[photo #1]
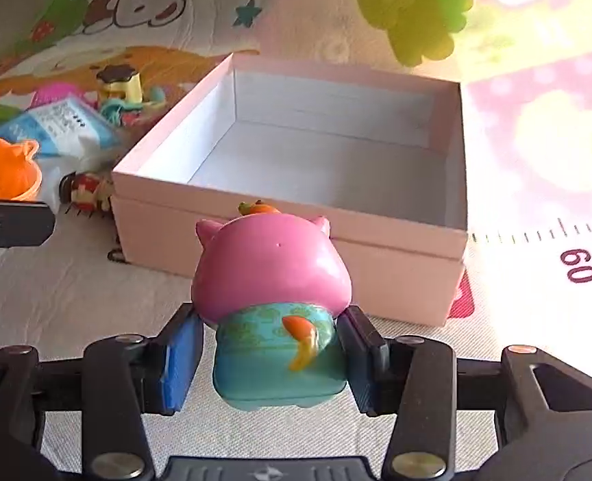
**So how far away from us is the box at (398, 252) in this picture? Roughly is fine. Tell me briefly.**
That's 254 mm.

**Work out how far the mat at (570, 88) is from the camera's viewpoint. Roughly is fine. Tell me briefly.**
420 mm from the camera.

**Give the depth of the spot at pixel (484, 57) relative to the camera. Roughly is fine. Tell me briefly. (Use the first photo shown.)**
It's roughly 477 mm from the lens.

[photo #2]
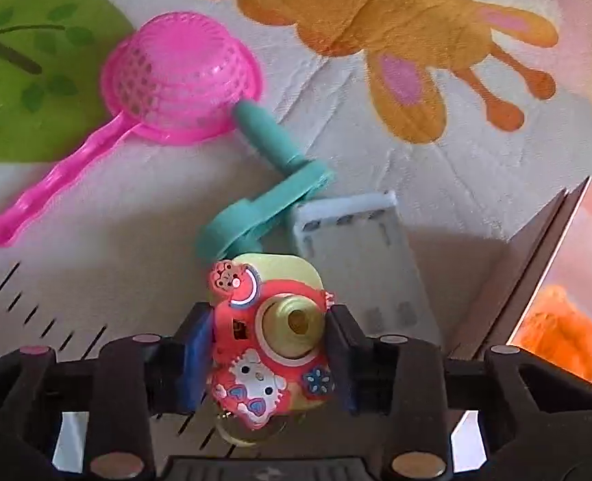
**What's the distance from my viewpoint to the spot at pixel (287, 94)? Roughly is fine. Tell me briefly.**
The depth is 256 mm.

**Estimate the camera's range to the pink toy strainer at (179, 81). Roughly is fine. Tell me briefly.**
I'd estimate 221 mm.

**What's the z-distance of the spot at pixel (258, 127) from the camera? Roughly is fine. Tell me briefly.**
About 231 mm from the camera.

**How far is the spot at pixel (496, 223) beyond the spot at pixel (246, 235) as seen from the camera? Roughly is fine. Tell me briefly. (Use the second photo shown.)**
Just about 40 mm.

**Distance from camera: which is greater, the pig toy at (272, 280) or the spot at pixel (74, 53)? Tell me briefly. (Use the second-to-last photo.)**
It's the spot at pixel (74, 53).

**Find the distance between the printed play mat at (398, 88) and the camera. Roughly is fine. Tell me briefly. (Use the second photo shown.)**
Roughly 265 mm.

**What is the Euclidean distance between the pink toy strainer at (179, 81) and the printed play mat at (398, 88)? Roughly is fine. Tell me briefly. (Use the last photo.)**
Looks like 118 mm.

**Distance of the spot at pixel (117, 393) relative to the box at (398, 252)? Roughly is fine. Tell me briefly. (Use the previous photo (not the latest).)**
It comes to 197 mm.

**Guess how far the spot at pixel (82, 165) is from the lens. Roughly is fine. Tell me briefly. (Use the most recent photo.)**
It's 220 mm away.

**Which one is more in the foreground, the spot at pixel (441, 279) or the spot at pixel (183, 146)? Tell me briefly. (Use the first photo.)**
The spot at pixel (441, 279) is nearer the lens.

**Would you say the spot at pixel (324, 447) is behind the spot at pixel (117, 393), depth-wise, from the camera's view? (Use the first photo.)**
yes

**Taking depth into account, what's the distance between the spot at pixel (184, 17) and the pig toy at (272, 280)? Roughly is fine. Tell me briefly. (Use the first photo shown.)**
690 mm

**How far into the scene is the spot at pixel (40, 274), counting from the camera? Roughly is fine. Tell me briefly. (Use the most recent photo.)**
Roughly 203 mm.

